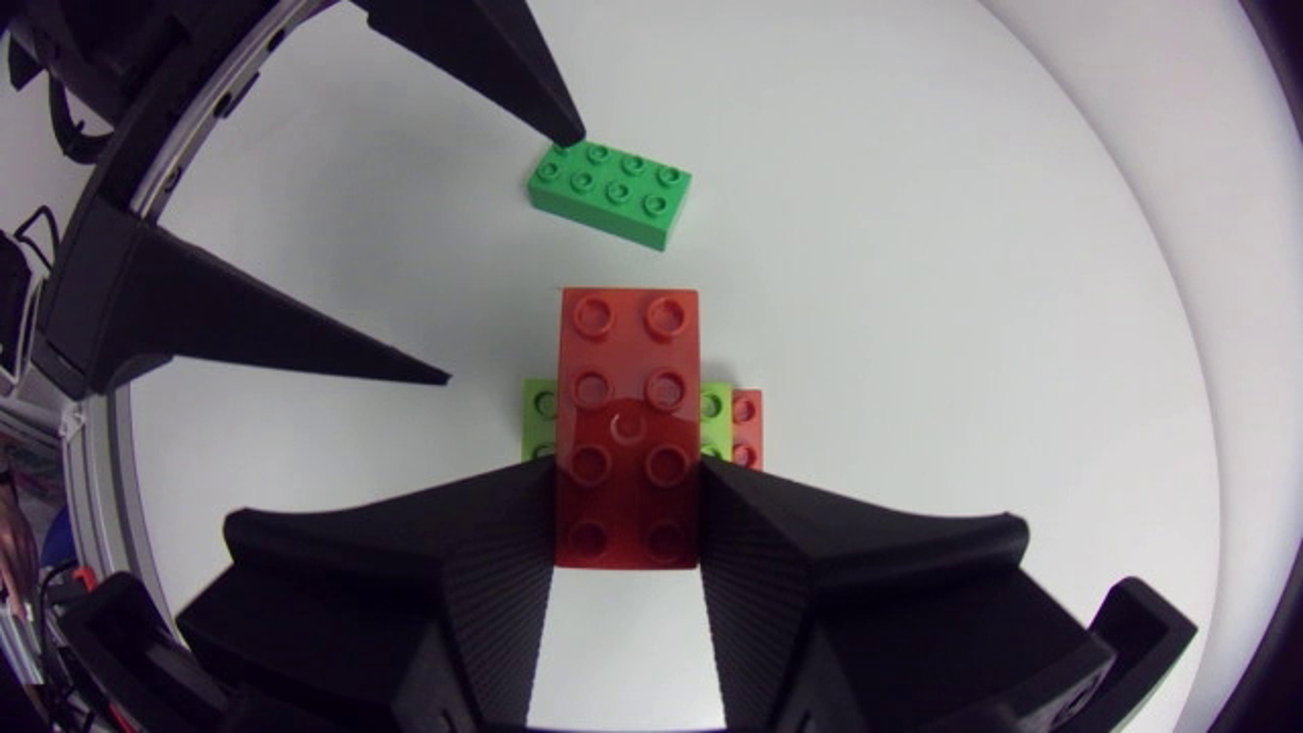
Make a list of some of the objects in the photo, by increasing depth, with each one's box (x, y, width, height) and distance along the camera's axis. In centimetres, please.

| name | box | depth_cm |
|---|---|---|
| lime green toy brick | [521, 379, 35, 81] | 13.2 |
| green toy brick | [521, 379, 212, 81] | 13.2 |
| lime green toy brick | [527, 140, 165, 110] | 18.1 |

